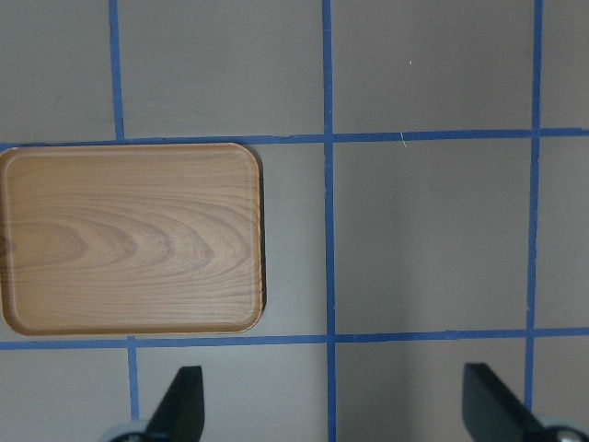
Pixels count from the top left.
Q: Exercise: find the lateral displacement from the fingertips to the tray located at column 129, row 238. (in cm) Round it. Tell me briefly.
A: Estimate: 21 centimeters to the left.
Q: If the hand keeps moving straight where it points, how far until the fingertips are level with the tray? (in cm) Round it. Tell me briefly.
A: Roughly 35 centimeters ahead of the tips.
